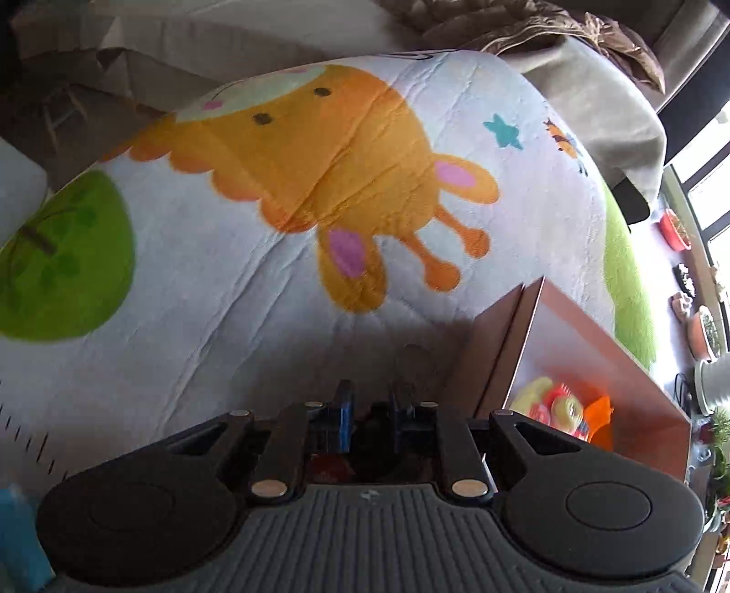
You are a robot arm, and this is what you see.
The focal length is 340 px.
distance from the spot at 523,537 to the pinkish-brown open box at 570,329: 0.159m
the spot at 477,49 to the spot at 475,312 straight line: 0.477m
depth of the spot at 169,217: 0.181m
